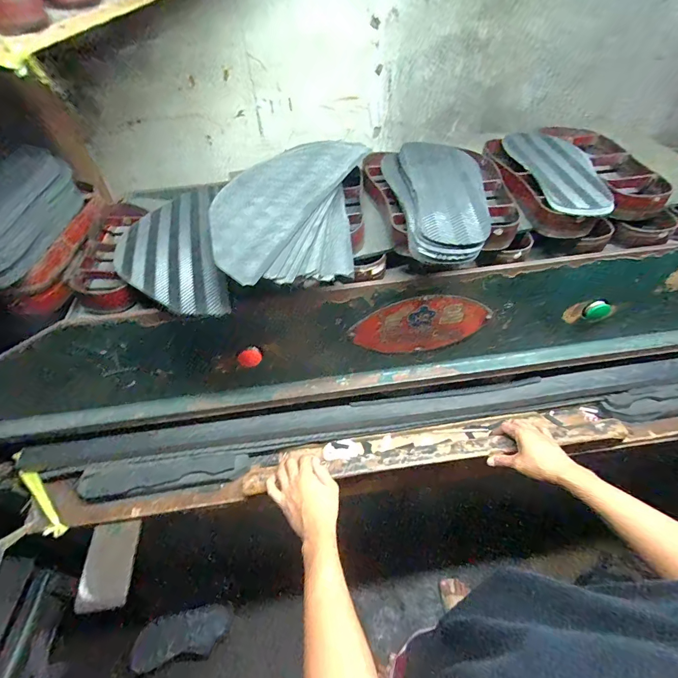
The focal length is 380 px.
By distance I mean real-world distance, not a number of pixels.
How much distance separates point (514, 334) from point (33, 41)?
812 millimetres

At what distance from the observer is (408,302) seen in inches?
23.13

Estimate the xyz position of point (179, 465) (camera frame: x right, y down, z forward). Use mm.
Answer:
(-293, 234, 694)

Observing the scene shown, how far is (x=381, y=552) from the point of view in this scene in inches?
52.35

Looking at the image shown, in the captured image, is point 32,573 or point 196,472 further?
point 32,573

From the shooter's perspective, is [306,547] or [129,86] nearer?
[306,547]

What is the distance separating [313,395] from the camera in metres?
0.686

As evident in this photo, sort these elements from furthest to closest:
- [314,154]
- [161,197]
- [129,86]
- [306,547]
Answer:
[129,86]
[161,197]
[314,154]
[306,547]

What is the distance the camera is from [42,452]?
27.04 inches

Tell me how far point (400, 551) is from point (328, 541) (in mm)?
943

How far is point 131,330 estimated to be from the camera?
1.932 feet

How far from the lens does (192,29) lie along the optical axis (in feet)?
3.978

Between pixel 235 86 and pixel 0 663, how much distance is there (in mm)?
1906

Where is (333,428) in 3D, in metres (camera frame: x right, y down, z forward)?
(-0.010, 0.170, 0.715)

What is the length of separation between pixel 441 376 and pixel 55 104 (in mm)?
1556

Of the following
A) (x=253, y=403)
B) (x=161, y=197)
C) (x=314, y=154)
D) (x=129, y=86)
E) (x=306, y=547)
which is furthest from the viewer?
(x=129, y=86)

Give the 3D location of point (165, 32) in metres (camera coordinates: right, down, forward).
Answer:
(-0.553, -0.974, 1.198)

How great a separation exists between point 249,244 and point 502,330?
0.454 meters

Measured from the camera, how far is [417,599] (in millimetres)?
1273

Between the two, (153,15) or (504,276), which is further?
(153,15)

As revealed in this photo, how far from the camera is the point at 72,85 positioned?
1.246 m

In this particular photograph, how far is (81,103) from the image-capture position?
4.258 ft

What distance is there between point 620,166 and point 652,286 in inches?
8.88
